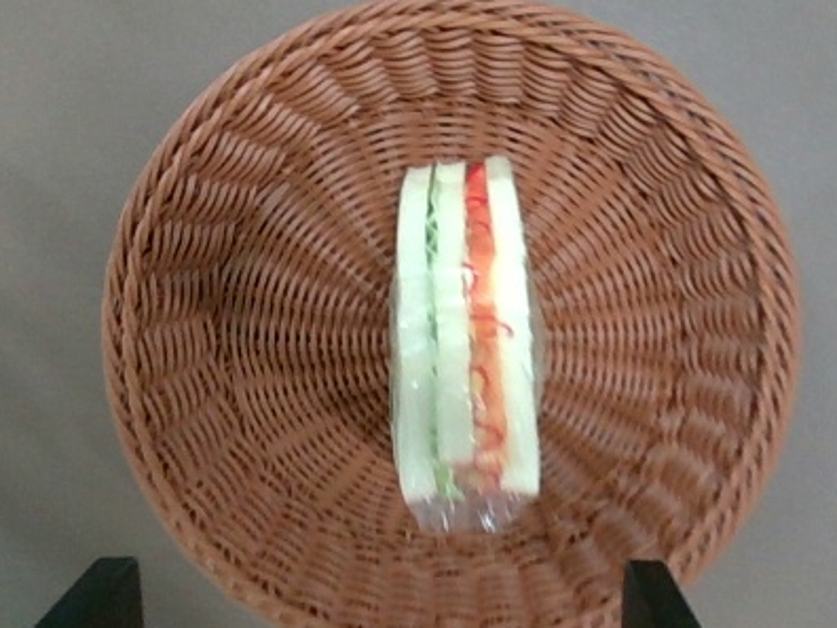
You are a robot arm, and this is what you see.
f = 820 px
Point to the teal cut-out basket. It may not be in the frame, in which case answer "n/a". n/a
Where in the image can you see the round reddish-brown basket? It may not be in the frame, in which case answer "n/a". <246, 216>
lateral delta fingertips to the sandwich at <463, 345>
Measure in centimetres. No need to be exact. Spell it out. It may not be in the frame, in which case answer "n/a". right: two centimetres
